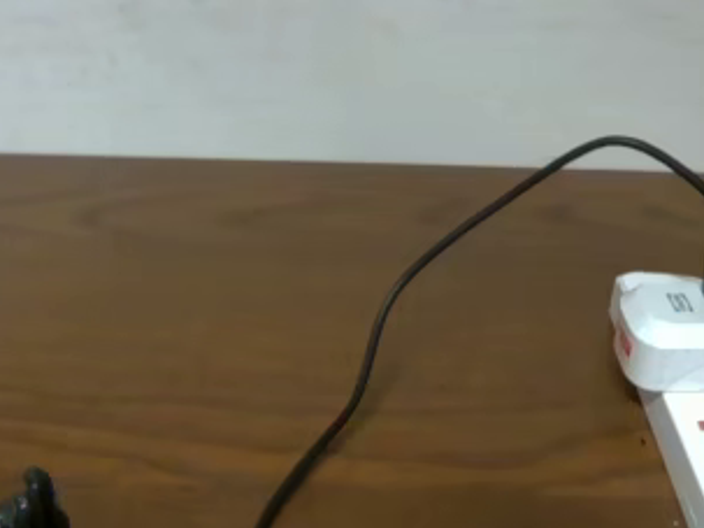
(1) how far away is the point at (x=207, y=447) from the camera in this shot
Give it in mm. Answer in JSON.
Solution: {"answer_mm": 345}
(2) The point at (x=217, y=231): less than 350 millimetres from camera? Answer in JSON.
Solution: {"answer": false}
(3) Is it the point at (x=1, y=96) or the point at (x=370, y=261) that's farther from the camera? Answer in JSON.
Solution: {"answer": "point at (x=1, y=96)"}
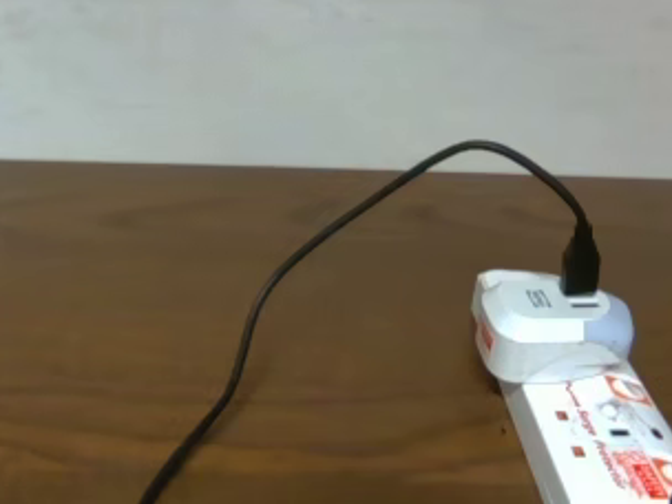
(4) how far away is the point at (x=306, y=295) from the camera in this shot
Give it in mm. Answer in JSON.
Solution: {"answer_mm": 447}
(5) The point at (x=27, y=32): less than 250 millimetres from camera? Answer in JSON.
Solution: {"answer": false}
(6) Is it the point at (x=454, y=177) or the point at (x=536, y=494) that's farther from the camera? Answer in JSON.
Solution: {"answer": "point at (x=454, y=177)"}
